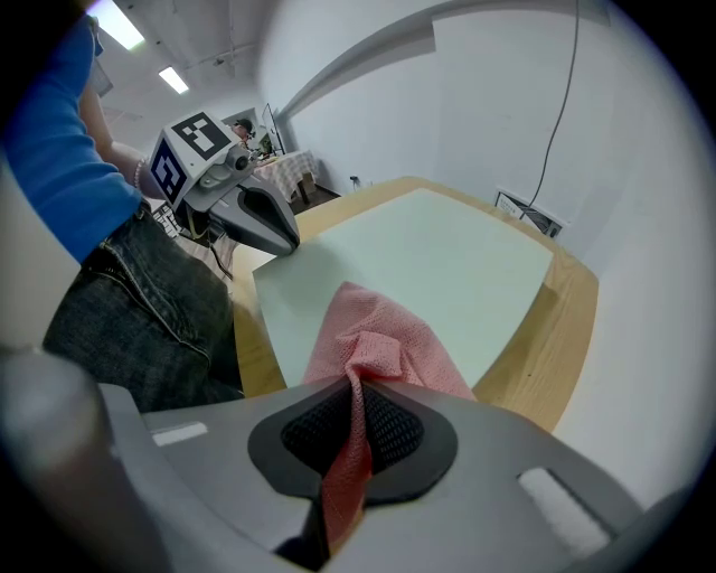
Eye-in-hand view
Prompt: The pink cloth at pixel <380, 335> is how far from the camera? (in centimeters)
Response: 12.4

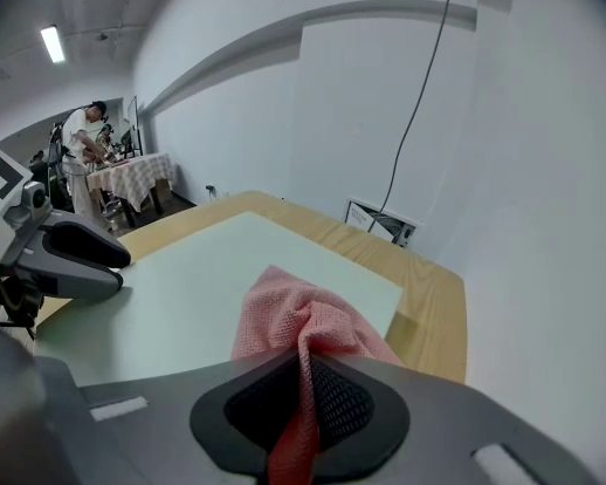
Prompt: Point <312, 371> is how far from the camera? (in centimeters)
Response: 8.7

